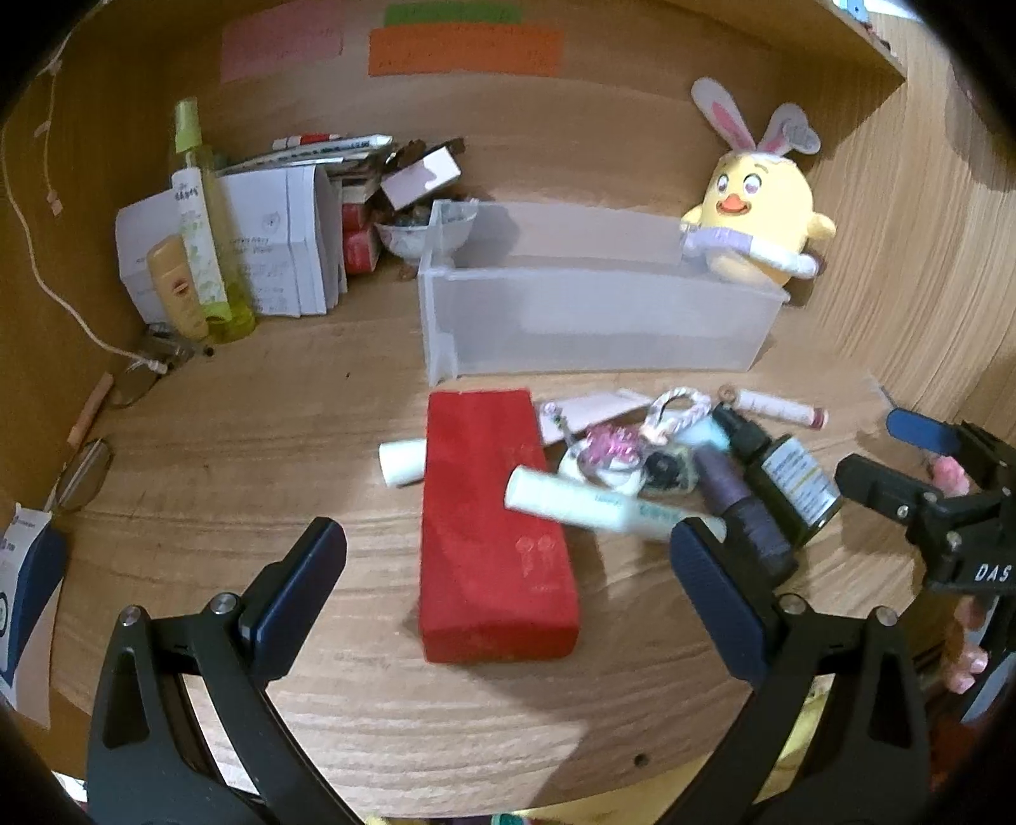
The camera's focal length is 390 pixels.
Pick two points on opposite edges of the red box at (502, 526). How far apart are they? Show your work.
True size ≈ 5.3 cm
Opposite edges: (422, 528), (559, 525)
Size in the image = √((559 - 422)² + (528 - 525)²) = 137 px
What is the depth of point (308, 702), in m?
0.10
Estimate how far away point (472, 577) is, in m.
0.13
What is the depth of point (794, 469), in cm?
15.4
